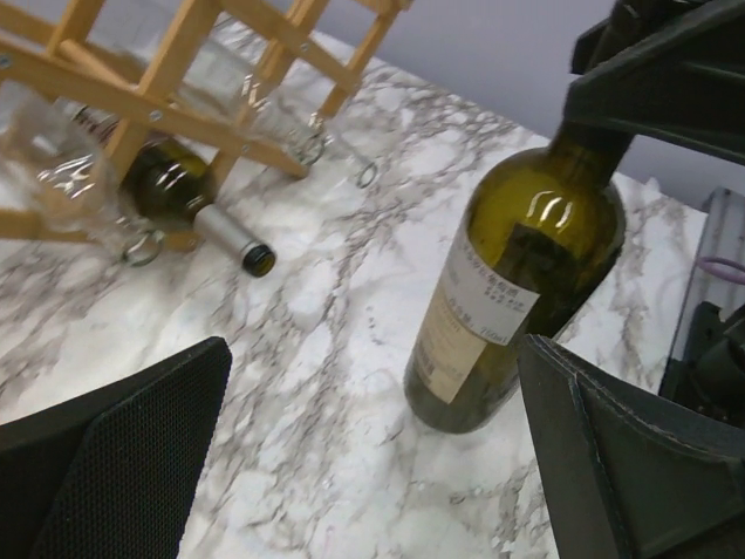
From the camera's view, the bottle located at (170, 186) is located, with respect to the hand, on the left.
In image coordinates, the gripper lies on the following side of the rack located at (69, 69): right.
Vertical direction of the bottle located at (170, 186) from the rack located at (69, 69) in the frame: down
